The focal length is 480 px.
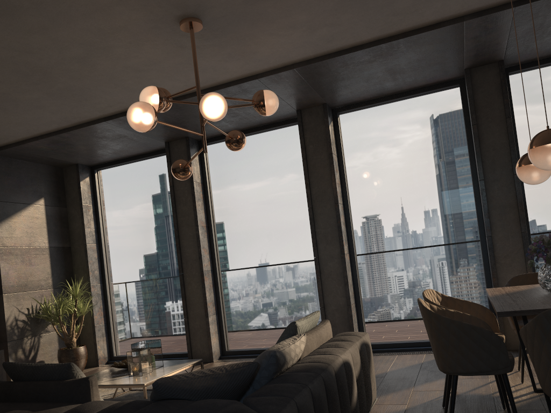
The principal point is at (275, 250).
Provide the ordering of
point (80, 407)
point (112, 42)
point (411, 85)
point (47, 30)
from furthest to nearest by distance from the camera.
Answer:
point (411, 85)
point (112, 42)
point (47, 30)
point (80, 407)

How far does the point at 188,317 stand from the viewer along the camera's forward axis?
21.0 ft

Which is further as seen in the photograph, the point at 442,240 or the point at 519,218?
the point at 442,240

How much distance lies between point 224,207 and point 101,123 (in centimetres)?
188

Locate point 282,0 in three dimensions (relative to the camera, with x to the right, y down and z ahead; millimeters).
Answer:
(49, -1810, 3442)

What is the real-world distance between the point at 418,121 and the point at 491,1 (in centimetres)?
179

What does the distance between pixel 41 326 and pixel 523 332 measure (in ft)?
20.1

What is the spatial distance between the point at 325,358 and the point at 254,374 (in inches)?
19.7

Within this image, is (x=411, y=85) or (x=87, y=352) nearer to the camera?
(x=411, y=85)

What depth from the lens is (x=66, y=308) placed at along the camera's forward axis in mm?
6310

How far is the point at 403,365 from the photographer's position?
483cm

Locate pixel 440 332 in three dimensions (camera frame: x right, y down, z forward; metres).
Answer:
(0.97, 0.48, 2.80)

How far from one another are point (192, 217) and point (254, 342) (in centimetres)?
186

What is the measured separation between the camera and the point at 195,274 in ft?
20.8

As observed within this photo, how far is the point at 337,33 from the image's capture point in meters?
4.03

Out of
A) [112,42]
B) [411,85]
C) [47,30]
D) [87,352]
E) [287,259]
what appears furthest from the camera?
[87,352]

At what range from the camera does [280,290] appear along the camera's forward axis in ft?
20.3

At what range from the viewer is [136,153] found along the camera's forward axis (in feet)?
22.5

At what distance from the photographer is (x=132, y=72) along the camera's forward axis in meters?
4.33

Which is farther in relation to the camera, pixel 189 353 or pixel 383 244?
pixel 189 353

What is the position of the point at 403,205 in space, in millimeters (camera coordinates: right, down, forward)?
(1513, -530, 5603)

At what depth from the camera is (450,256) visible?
5.42 m

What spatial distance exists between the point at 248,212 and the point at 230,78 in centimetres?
202
